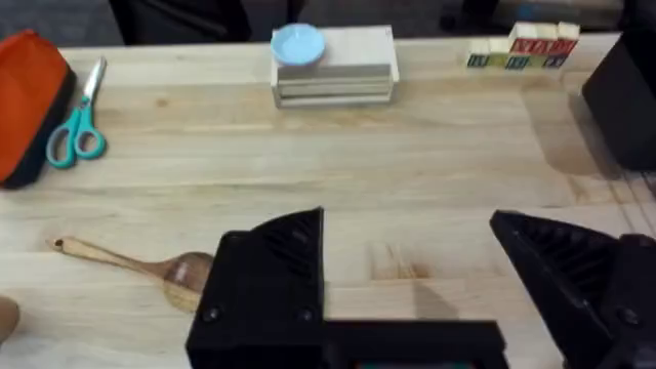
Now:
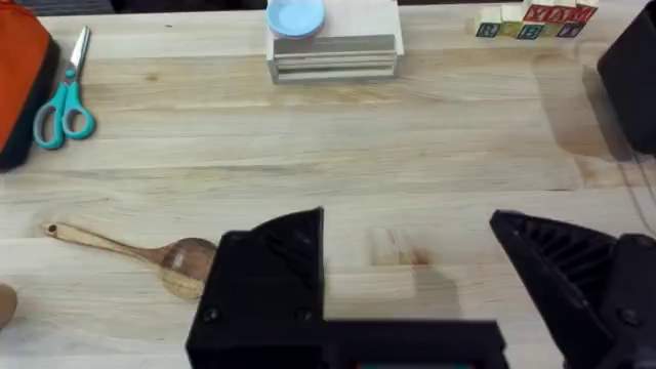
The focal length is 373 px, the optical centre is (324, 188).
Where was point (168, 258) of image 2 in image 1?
[171, 272]
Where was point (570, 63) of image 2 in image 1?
[556, 90]
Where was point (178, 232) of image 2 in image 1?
[182, 247]
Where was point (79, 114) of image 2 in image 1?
[91, 136]
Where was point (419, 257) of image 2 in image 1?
[418, 271]
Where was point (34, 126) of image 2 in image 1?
[47, 147]
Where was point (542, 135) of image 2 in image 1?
[533, 156]
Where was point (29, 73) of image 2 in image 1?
[47, 97]
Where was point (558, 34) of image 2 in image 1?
[543, 64]
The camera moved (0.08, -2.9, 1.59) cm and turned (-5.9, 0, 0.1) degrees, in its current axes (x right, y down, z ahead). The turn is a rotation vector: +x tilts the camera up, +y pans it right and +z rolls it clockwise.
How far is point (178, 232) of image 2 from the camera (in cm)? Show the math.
In image 1: (182, 247)
Lens distortion: small
Without the rotation = (182, 247) rotated by (5.9, 0, -0.1) degrees = (184, 208)
Disparity in y = 208 − 232 = -24 px
Pixels from centre = 208 − 188 = 20 px
Depth = (focal length × move down − pixels from centre × move ahead) ÷ disparity = (373 × (-2.9) − 20 × 1.59) ÷ (-24) = (-1081.7 − 31.8) ÷ (-24) = -1113.5 ÷ (-24) = 46.4 cm
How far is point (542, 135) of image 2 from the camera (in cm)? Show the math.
In image 1: (533, 156)
Lens distortion: small
Without the rotation = (533, 156) rotated by (5.9, 0, -0.1) degrees = (536, 116)
Disparity in y = 116 − 135 = -19 px
Pixels from centre = 116 − 188 = -72 px
Depth = (focal length × move down − pixels from centre × move ahead) ÷ disparity = (373 × (-2.9) − (-72) × 1.59) ÷ (-19) = (-1081.7 − (-114.48)) ÷ (-19) = -967.22 ÷ (-19) = 50.9 cm
